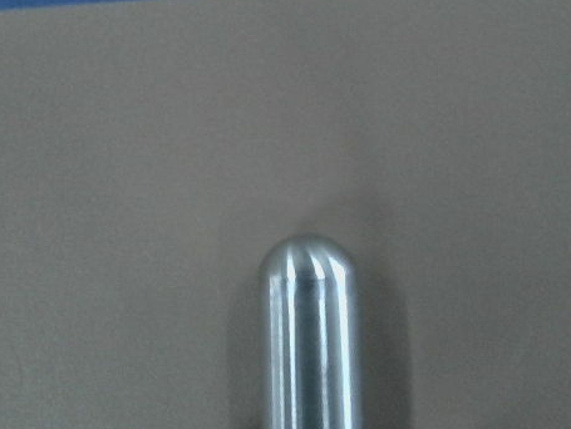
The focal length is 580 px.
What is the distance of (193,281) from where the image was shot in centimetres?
15.7

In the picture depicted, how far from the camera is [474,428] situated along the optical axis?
15.8cm

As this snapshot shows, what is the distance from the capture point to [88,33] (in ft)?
0.502

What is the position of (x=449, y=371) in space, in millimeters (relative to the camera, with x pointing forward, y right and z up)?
(156, 44, -42)

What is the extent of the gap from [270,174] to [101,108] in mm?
49

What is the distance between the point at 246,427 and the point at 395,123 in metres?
0.091

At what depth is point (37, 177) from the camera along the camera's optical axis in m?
0.157

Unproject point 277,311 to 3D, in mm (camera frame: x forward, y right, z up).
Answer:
(150, -2, -25)

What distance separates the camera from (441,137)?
15.1 centimetres

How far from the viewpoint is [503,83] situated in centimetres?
14.9

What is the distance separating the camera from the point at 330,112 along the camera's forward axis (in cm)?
15.1

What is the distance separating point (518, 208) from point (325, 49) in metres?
0.065

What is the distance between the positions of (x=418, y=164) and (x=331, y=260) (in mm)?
33

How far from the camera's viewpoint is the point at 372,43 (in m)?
0.150

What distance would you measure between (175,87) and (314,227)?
0.052 meters

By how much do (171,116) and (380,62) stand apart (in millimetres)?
56

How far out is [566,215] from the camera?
0.497ft

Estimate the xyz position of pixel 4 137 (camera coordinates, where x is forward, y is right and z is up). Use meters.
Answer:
(0.157, -0.076, 0.021)
